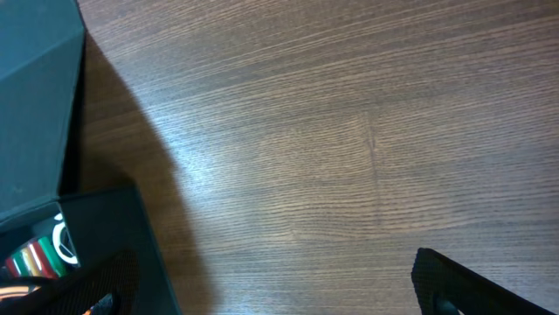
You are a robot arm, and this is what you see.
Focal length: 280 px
Let me know the depth of the spot at pixel (x=454, y=157). Roughly is fine. Say it as you would aloud.
Answer:
Twenty-two centimetres.
Answer this for the image: the spot at pixel (x=462, y=178) closer to the camera than the spot at pixel (x=82, y=70)?
Answer:
Yes.
How much distance separates the camera from the spot at pixel (x=343, y=55)? Roughly is fine. Say it as you would aloud.
Answer:
Twenty-three centimetres.
What's the range from the camera to the spot at pixel (x=36, y=194)? Roughly is fine. Say it as you would aloud.
Answer:
Twenty-three centimetres.
What distance is the spot at pixel (x=159, y=93) from the camera at? Roughly is fine. Say it as you would aloud.
Answer:
Twenty-seven centimetres.
What's the z-distance of the spot at pixel (x=364, y=291) from the camera? Roughly is fine. Say it as you would aloud.
Answer:
Twenty-four centimetres.
